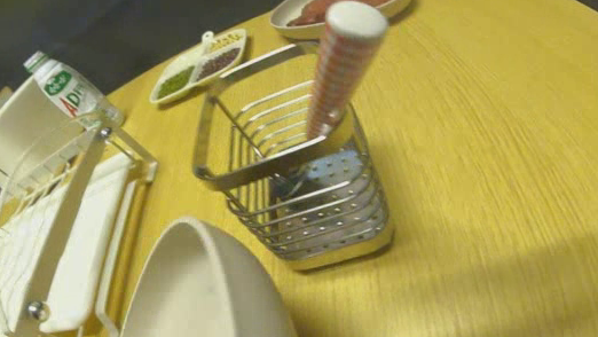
Input: Report the depth value at the point at (24,8). Roughly is fine.
Output: 626 mm.
Input: From where this photo was taken, how far away is the wooden table at (532,218)? Roughly is fine.
Output: 174 mm.
Input: closest to cam between the small two-part dish at (198,68) and the point at (250,26)?
Output: The small two-part dish at (198,68).
